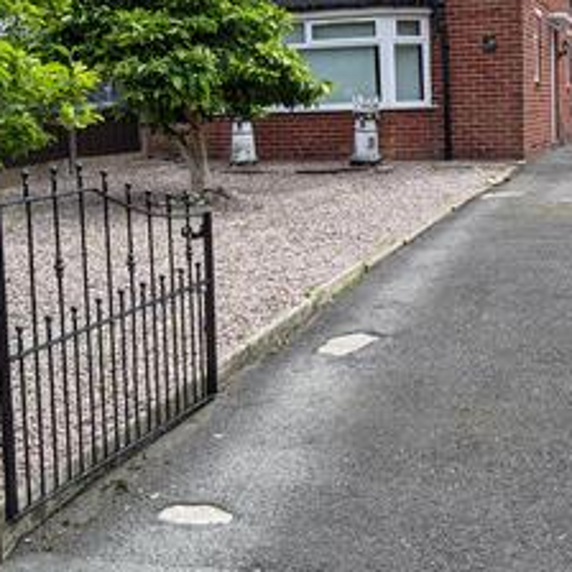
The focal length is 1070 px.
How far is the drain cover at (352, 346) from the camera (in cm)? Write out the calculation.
Endpoints: (317, 353), (380, 337)
Real size ≈ 39.4 cm
Size in the image = √((380 − 317)² + (353 − 337)²) = 65 px
Distance from the camera = focal length × real size ÷ size in the image = 1070 × 39.4 ÷ 65 = 648.6 cm
